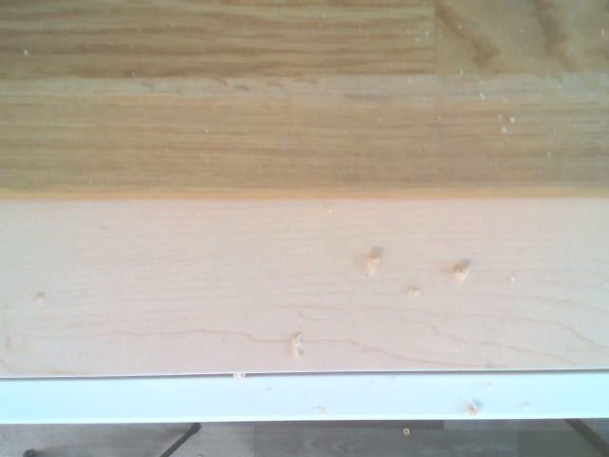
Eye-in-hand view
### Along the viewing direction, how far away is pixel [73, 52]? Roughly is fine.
Around 22 centimetres.

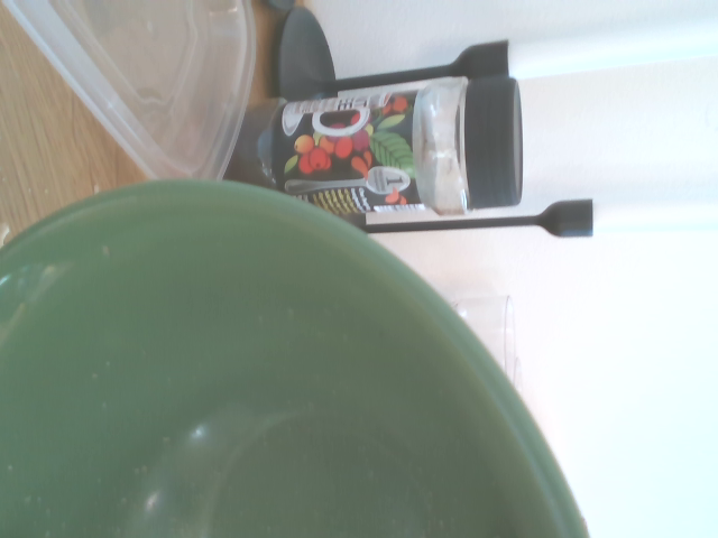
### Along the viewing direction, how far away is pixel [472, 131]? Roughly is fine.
Around 33 centimetres.

